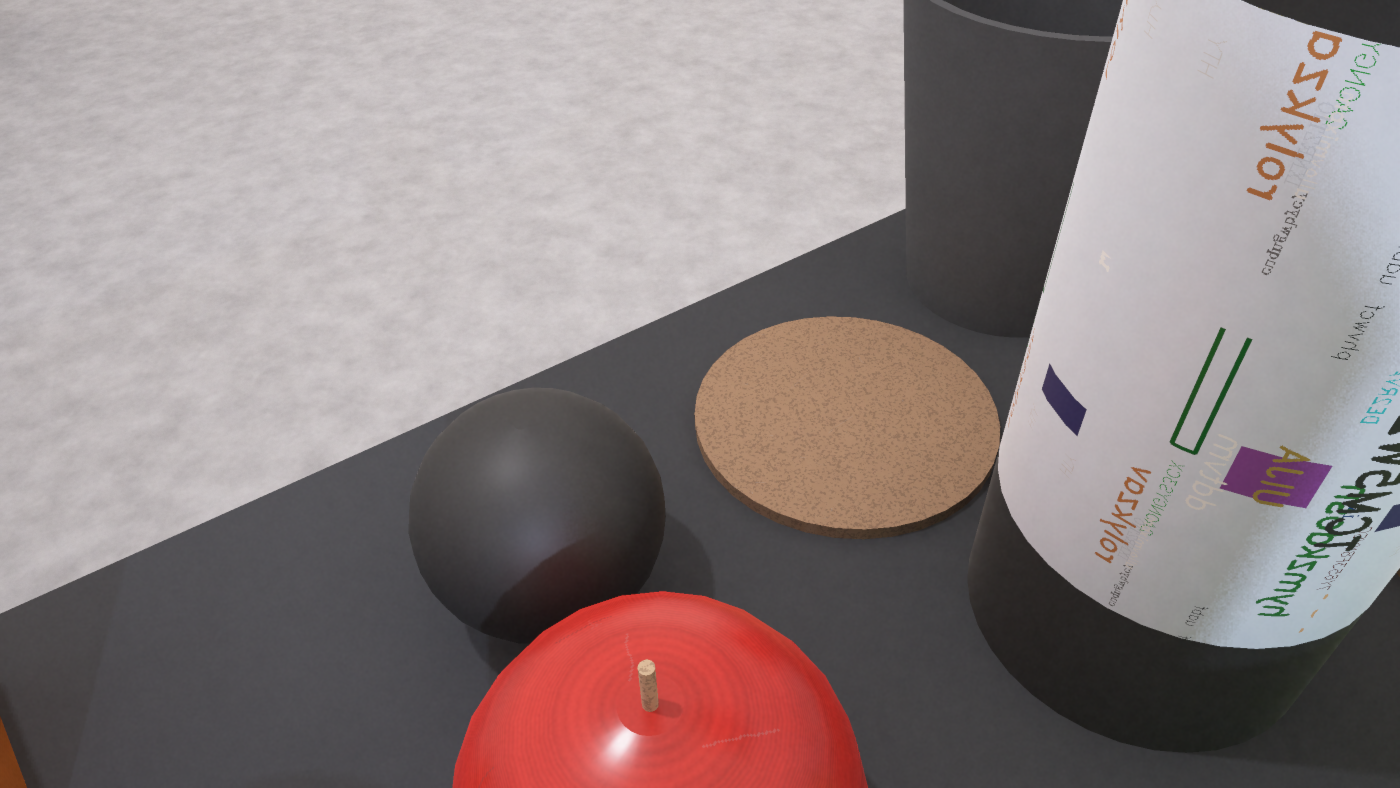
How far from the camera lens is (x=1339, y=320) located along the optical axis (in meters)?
0.13

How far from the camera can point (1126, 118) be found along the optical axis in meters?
0.14

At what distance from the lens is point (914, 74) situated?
26.8 centimetres

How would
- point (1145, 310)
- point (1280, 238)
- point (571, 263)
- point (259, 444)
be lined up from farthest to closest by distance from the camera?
point (571, 263), point (259, 444), point (1145, 310), point (1280, 238)

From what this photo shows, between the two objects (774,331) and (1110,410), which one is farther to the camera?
(774,331)

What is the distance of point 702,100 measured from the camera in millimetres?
2307

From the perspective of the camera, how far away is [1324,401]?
0.14 m

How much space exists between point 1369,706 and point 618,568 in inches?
6.54

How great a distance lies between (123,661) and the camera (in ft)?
0.74

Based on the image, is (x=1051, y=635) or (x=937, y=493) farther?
(x=937, y=493)

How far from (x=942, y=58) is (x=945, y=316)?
3.42 inches

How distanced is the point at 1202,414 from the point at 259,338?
1.76 meters

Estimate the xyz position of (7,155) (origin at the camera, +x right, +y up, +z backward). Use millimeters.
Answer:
(-1552, 535, -2178)

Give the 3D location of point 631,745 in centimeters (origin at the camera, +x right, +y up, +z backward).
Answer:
(-1.0, -5.1, -14.0)

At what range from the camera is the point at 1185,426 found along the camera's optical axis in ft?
0.50

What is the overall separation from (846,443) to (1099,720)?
9.4 centimetres

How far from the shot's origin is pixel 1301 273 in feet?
0.42
